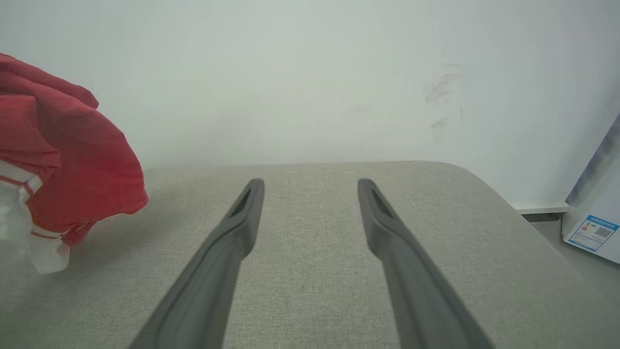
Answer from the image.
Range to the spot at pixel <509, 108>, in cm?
approx. 59.5cm
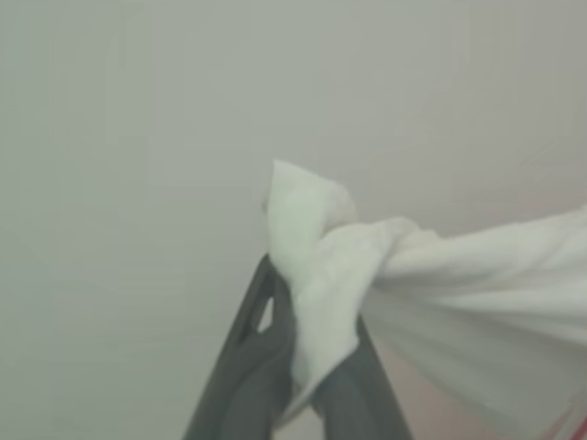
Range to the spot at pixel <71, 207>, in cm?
approx. 32.2cm
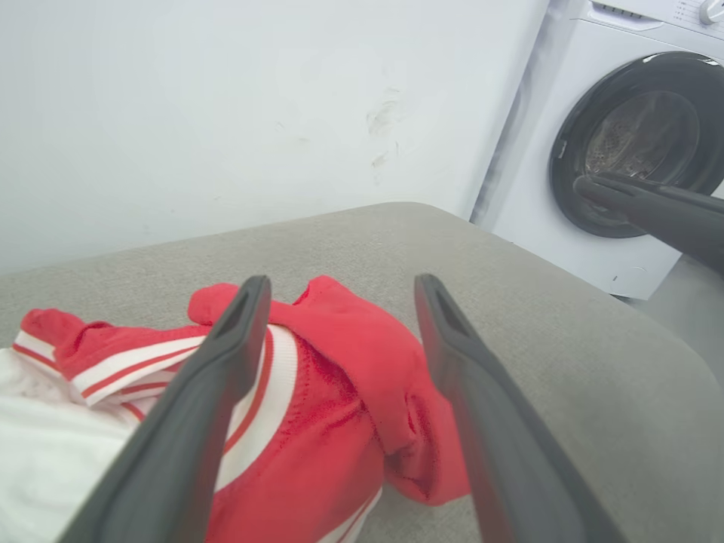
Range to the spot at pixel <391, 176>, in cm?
approx. 81.9cm
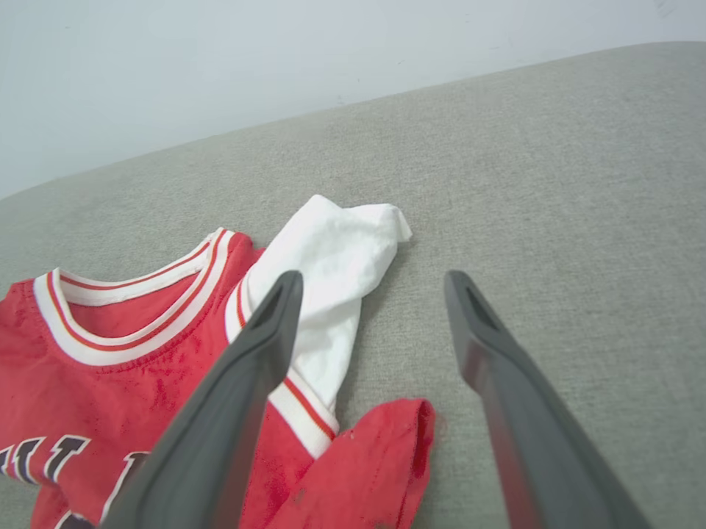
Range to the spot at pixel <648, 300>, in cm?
approx. 17.2cm
